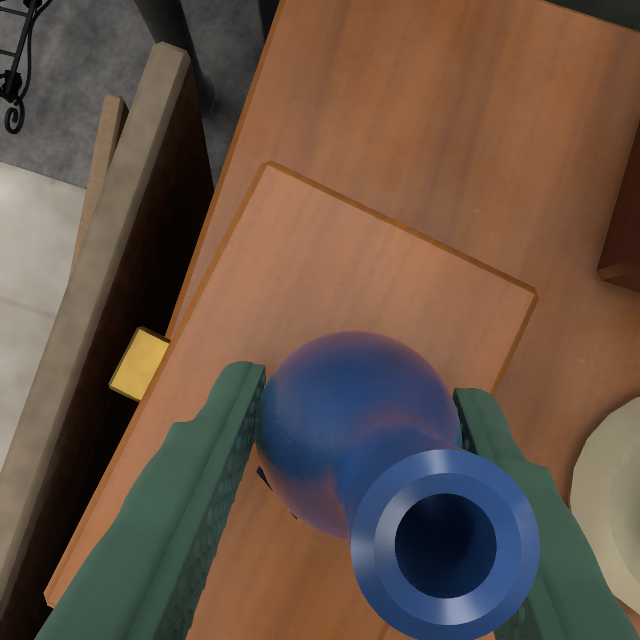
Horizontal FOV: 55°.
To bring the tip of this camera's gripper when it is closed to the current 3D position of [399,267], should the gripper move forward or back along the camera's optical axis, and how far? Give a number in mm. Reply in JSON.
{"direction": "forward", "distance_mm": 46}

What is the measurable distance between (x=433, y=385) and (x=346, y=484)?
0.168 feet

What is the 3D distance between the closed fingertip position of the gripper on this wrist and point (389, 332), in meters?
0.05

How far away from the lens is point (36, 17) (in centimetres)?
95.5

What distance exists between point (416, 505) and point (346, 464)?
0.040ft

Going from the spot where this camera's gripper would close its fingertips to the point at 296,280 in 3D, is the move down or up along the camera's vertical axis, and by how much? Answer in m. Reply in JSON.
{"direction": "up", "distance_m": 0.036}

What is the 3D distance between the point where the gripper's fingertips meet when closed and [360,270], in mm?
61

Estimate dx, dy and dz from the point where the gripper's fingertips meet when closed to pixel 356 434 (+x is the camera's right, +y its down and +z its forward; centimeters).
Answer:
(-0.4, -0.6, -7.7)

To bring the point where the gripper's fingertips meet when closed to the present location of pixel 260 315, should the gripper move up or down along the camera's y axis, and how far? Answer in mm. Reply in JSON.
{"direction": "up", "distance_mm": 24}

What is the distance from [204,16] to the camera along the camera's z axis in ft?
3.37

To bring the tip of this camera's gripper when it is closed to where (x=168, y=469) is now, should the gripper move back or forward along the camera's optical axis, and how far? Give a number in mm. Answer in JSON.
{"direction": "back", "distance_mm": 56}

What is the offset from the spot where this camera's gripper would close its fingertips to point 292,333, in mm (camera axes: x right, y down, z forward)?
(-19, -18, 43)

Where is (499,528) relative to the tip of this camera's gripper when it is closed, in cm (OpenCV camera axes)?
(0.7, -0.4, -11.0)

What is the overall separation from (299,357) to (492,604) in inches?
3.45

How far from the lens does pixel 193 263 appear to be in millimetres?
320

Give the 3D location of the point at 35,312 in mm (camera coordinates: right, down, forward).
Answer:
(-461, -12, 988)

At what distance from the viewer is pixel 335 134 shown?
32.6 centimetres

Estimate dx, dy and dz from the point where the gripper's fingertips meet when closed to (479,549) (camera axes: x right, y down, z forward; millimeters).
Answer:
(6, 0, -106)

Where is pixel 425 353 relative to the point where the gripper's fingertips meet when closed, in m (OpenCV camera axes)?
(0.027, -0.011, 0.044)

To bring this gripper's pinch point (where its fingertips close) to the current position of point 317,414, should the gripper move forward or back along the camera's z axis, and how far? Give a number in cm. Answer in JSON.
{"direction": "back", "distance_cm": 5.8}
